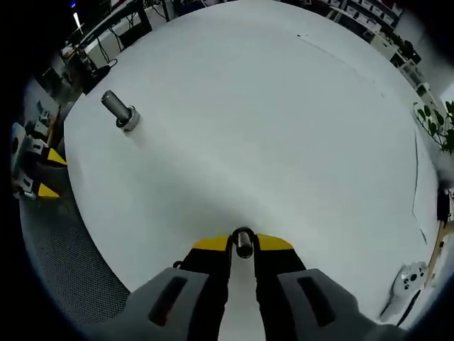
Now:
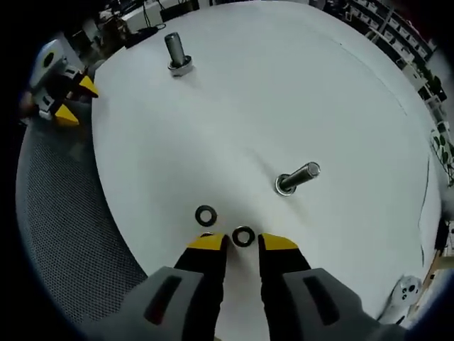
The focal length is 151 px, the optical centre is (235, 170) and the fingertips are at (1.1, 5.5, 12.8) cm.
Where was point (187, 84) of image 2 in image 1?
[137, 140]
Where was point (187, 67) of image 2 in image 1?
[133, 120]
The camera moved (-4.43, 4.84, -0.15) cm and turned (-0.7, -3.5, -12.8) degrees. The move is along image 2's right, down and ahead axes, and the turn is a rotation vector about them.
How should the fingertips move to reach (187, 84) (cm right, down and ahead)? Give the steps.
In image 1: (137, 140)
Lens distortion: too large to triangulate
Depth ≈ 17.0 cm
Right of the camera ≈ -6.4 cm
Down from the camera ≈ -11.4 cm
From the fingertips = (right, down, depth) - fingertips = (-6.4, -11.4, 17.0) - (1.1, 5.5, 12.8) = (-7.5, -16.9, 4.2) cm
Between the fingers? no
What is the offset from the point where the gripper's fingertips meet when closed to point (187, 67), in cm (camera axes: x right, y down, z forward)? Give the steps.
In image 1: (133, 120)
Lens distortion: too large to triangulate
Depth ≈ 16.7 cm
Right of the camera ≈ -6.7 cm
Down from the camera ≈ -14.3 cm
From the fingertips = (right, down, depth) - fingertips = (-6.7, -14.3, 16.7) - (1.1, 5.5, 12.8) = (-7.8, -19.8, 3.9) cm
Between the fingers? no
